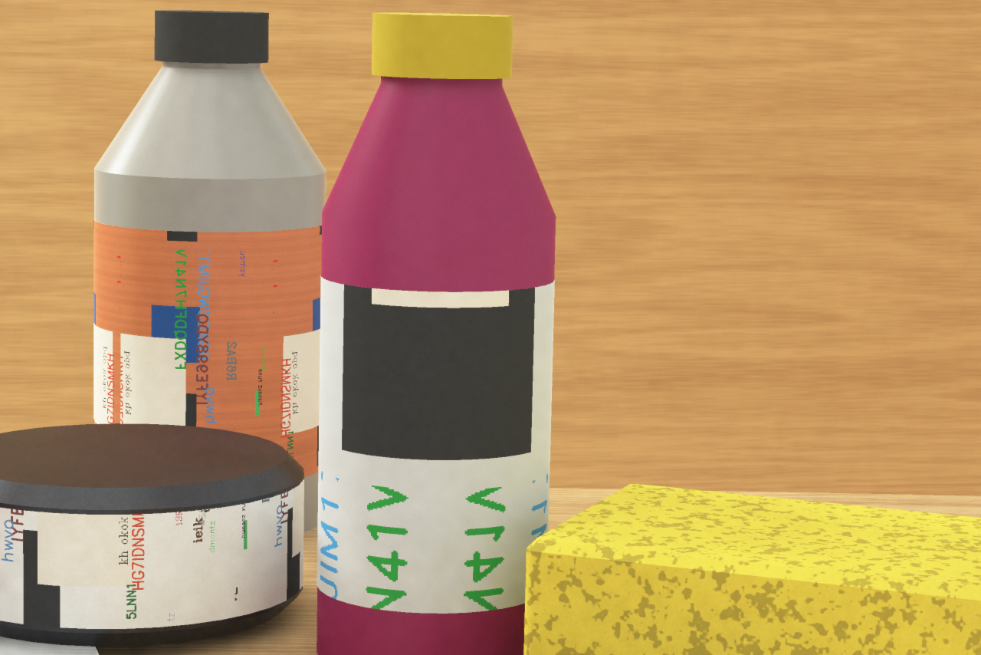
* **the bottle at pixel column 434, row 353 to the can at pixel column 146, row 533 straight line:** 7.5 cm
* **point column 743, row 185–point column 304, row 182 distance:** 237.4 cm
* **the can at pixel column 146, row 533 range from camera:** 52.9 cm
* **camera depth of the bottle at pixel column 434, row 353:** 51.1 cm
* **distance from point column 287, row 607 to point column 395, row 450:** 8.1 cm
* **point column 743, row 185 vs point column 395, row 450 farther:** point column 743, row 185
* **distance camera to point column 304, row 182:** 64.4 cm
